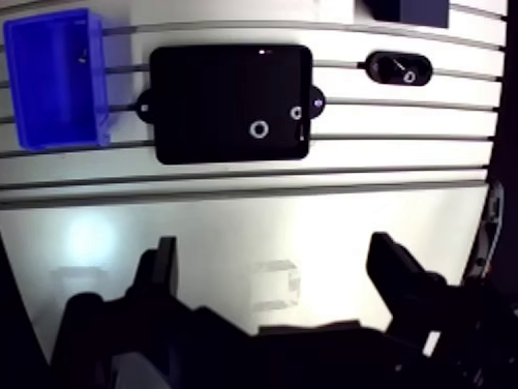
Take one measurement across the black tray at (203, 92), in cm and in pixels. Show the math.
True span ≈ 15.0 cm
Edges: (228, 45), (230, 162)
Apparent span = √((230 - 228)² + (162 - 45)²) = 117 px
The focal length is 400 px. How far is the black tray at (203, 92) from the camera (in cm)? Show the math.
Depth = focal length · true span / apparent span = 400 · 15.0 / 117 = 51.3 cm
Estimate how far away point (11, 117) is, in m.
0.50
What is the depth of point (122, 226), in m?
0.55
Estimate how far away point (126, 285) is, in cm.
60.0
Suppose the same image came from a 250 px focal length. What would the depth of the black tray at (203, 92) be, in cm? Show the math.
Depth = focal length · true span / apparent span = 250 · 15.0 / 117 = 32.1 cm
